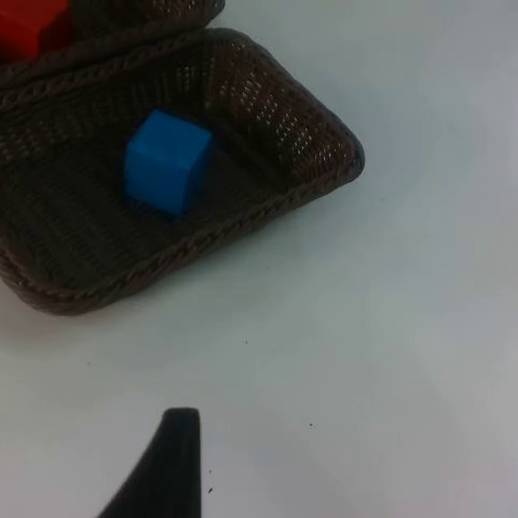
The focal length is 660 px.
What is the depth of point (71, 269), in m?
0.464
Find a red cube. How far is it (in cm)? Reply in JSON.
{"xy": [26, 27], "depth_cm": 53.5}
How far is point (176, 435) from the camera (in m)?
0.103
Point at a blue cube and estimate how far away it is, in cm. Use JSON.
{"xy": [167, 155], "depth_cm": 47.7}
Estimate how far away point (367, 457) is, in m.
0.432
